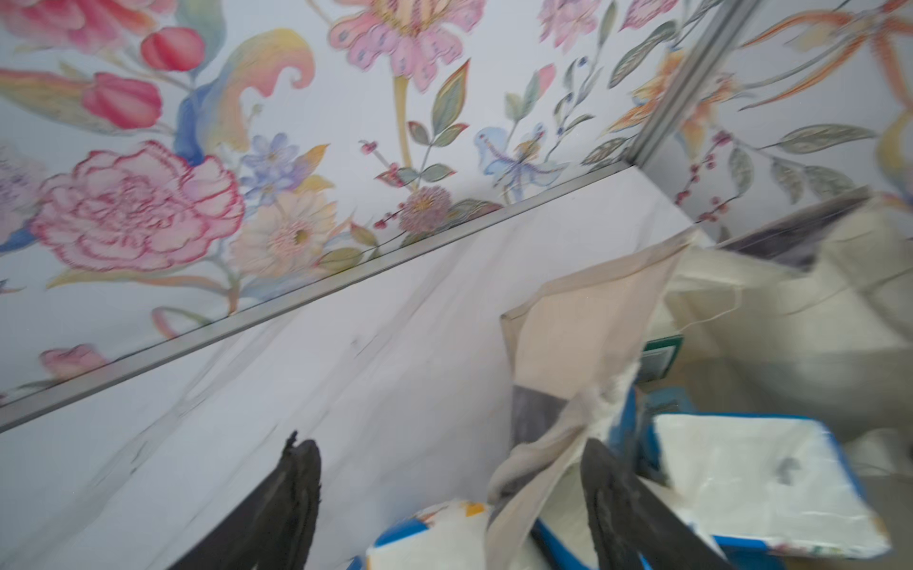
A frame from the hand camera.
Laterally, the canvas bag at <794, 319> lies away from the gripper tips by 9.7 in to the right.
The gripper's remaining advance to be level with the canvas bag at <794, 319> is 5.1 in.
